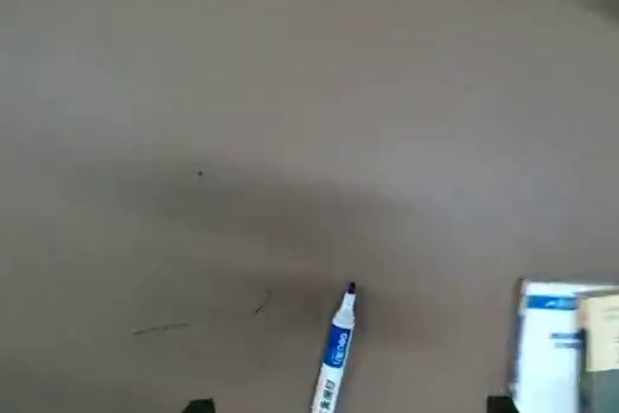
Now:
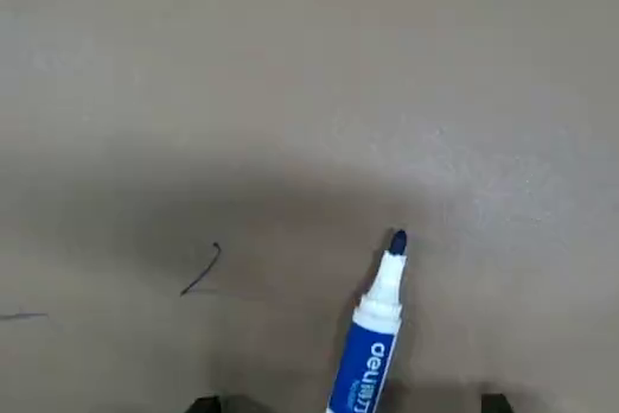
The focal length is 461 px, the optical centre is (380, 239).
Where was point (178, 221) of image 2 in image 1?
[252, 280]
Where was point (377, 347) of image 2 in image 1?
[343, 335]
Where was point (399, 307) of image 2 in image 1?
[353, 317]
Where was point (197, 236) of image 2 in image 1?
[261, 287]
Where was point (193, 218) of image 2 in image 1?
[259, 279]
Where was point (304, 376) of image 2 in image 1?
[312, 349]
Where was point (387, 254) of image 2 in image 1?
[346, 293]
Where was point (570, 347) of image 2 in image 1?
[435, 332]
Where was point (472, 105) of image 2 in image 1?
[383, 223]
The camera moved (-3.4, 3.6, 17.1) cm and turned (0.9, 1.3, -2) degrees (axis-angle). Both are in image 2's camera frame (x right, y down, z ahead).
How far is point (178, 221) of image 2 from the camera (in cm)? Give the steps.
Same point in image 1: (252, 280)
Lens distortion: small
Without the rotation = (252, 280) rotated by (-0.9, -1.3, 2) degrees = (239, 283)
Shift in y = 283 - 221 = 62 px
Pixels from centre = 283 - 239 = 44 px
Depth = (focal length × move down - pixels from centre × move ahead) / shift = (461 × 3.6 - 44 × 17.1) / 62 = (1659.6 - 752.4) / 62 = 907.2 / 62 = 14.6 cm
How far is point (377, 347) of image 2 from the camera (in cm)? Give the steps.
Same point in image 1: (343, 335)
Lens distortion: small
Without the rotation = (343, 335) rotated by (-0.9, -1.3, 2) degrees = (329, 341)
Shift in x = 329 - 377 = -48 px
Pixels from centre = 329 - 380 = -51 px
Depth = (focal length × move right - pixels from centre × move ahead) / shift = (461 × (-3.4) - (-51) × 17.1) / (-48) = (-1567.4 - (-872.1)) / (-48) = -695.3 / (-48) = 14.5 cm
